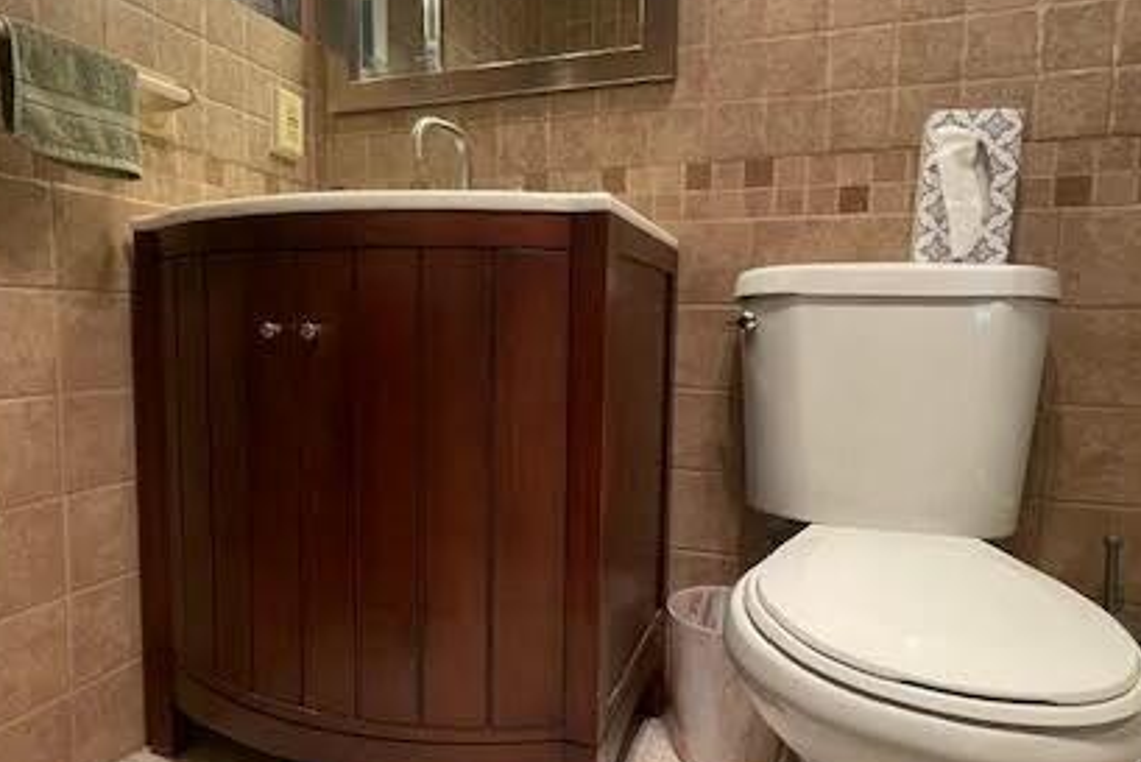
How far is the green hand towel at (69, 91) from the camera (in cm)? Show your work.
Edges: (8, 22), (139, 178)
Actual size: about 26.3 cm
Size in pixels = sqrt((139 - 8)^2 + (178 - 22)^2) = 204 px
Focal length: about 750 px
Distance from the camera = focal length * actual size / size in pixels = 750 * 26.3 / 204 = 96.7 cm
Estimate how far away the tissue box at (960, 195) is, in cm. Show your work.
Edges: (975, 107), (959, 262)
Actual size: about 23.5 cm
Size in pixels = sqrt((975 - 959)^2 + (262 - 107)^2) = 156 px
Distance from the camera = focal length * actual size / size in pixels = 750 * 23.5 / 156 = 113.0 cm
